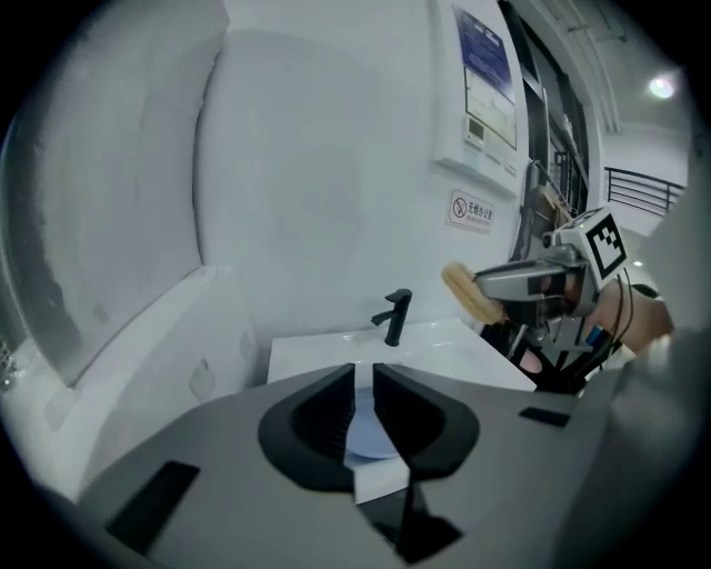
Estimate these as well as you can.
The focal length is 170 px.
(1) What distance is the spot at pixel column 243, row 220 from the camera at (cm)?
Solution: Somewhere near 32.9cm.
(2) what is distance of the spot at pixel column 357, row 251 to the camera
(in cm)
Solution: 43.6cm from the camera.
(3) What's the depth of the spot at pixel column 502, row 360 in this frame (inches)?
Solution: 18.0in from the camera.
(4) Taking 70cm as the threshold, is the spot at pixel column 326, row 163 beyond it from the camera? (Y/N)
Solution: N
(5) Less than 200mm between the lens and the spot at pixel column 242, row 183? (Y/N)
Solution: N
